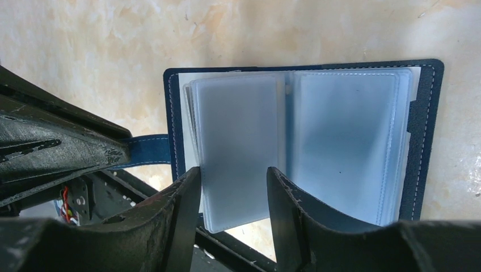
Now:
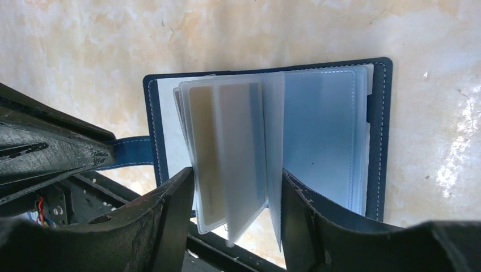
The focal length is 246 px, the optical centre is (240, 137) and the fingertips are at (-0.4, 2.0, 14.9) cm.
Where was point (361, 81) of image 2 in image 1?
[404, 86]
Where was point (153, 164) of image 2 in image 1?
[170, 163]
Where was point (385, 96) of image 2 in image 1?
[432, 103]
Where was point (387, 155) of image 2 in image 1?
[427, 168]
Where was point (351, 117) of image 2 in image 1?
[389, 125]
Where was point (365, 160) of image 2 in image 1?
[400, 173]
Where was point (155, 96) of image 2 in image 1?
[176, 92]
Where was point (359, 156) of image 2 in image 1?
[395, 168]
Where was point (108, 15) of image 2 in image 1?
[132, 9]
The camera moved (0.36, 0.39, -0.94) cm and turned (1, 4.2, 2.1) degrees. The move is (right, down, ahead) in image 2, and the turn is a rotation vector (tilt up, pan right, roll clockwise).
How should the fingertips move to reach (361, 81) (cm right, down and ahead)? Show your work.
Match in image 1: (404, 86)
Lens distortion: small
With the camera's turn undone = (404, 86) rotated by (-1, -4.2, -2.1) degrees = (377, 87)
Disparity in x = 377 - 361 = 16 px
Pixels from centre = 377 - 240 = 137 px
Depth = (focal length * move right - pixels from centre * move ahead) / disparity = (246 * 0.36 - 137 * (-0.94)) / 16 = (88.56 - (-128.78)) / 16 = 217.34 / 16 = 13.6 cm
Right of the camera = (x - centre x) * depth / focal length = (361 - 240) * 13.6 / 246 = 6.7 cm
Down from the camera = (y - centre y) * depth / focal length = (81 - 137) * 13.6 / 246 = -3.1 cm
Offset = (right, down, depth) - fingertips = (6.7, -3.1, 13.6) - (-0.4, 2.0, 14.9) = (7.1, -5.1, -1.3) cm
Is that point where the fingertips would close? no
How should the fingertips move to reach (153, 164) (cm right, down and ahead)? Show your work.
Match in image 1: (170, 163)
Lens distortion: small
With the camera's turn undone = (170, 163) rotated by (-1, -4.2, -2.1) degrees = (151, 171)
Disparity in y = 171 - 164 = 7 px, too small to triangulate
Depth ~ 16.2 cm
Right of the camera = (x - centre x) * depth / focal length = (153 - 240) * 16.2 / 246 = -5.7 cm
Down from the camera = (y - centre y) * depth / focal length = (164 - 137) * 16.2 / 246 = 1.8 cm
Offset = (right, down, depth) - fingertips = (-5.7, 1.8, 16.2) - (-0.4, 2.0, 14.9) = (-5.3, -0.2, 1.3) cm
Is that point where the fingertips would close? no
